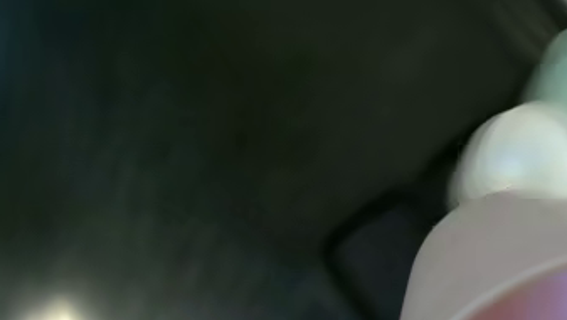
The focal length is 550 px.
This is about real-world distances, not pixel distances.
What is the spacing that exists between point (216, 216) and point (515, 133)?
0.663ft

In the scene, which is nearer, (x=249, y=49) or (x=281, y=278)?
(x=281, y=278)

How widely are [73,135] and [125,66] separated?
0.196ft

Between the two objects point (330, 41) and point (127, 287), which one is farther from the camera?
point (330, 41)

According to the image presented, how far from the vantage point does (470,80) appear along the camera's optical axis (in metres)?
0.410

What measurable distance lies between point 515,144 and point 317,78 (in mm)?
159

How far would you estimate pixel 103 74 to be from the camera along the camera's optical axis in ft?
1.332

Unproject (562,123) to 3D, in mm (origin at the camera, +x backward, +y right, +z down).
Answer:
(-305, 165, -22)

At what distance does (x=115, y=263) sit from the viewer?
36.8cm

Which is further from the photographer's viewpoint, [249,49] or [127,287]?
[249,49]

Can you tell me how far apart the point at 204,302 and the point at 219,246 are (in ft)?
0.123

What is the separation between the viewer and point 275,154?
39.2 cm

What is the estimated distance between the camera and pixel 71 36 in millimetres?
413

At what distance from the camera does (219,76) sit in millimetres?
408

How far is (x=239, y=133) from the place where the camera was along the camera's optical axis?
15.58 inches

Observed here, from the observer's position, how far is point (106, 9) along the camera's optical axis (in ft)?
1.380

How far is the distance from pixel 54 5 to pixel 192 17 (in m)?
0.094

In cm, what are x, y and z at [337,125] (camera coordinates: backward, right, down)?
(-39.9, 4.0, -2.5)

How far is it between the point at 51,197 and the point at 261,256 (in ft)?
0.462

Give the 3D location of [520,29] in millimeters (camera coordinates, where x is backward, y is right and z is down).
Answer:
(-422, 190, -105)

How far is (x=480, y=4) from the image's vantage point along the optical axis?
42.9 cm
